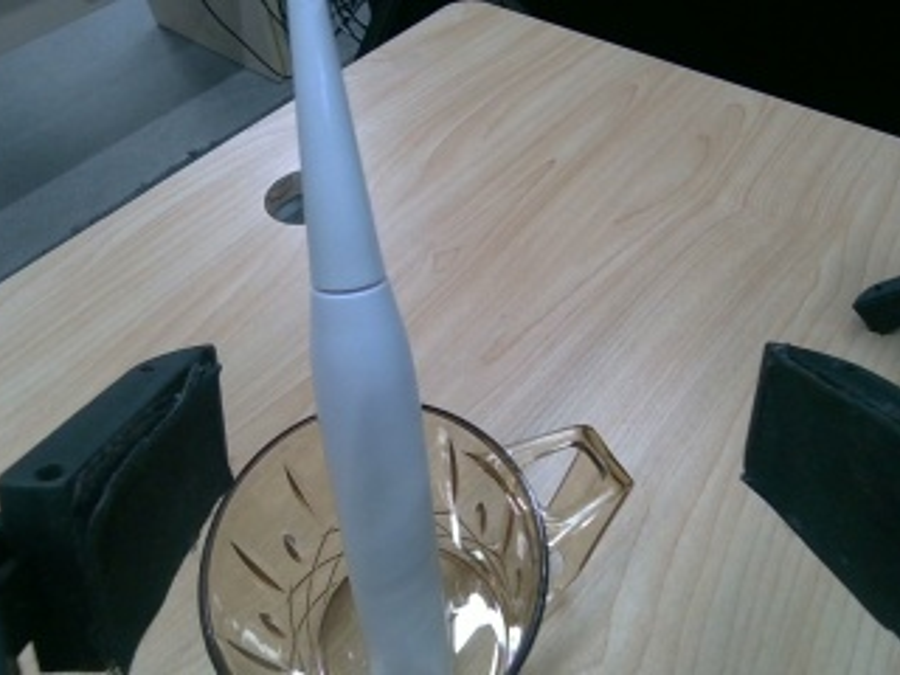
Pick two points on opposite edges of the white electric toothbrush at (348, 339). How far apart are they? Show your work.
Actual size ≈ 1.9 cm
Edges: (313, 345), (402, 332)
Apparent size = √((402 − 313)² + (345 − 332)²) = 90 px
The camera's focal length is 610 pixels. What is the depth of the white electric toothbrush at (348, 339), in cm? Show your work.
Distance = focal length × actual size / apparent size = 610 × 1.9 / 90 = 12.9 cm
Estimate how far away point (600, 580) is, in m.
0.221
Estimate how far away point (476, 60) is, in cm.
43.2
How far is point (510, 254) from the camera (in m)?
0.318
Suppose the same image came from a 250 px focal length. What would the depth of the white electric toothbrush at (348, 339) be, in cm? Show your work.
Distance = focal length × actual size / apparent size = 250 × 1.9 / 90 = 5.3 cm
